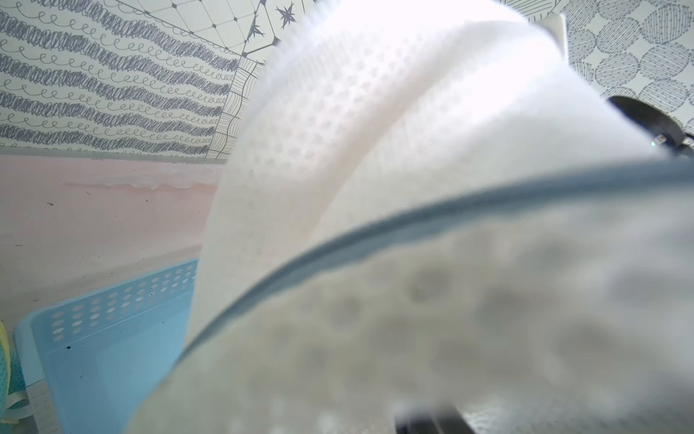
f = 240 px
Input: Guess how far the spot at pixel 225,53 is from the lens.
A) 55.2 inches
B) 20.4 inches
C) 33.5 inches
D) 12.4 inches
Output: B
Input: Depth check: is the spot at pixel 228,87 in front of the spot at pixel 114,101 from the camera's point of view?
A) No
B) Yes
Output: A
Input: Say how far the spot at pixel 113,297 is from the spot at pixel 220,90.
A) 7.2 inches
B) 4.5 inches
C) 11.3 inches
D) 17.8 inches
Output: D
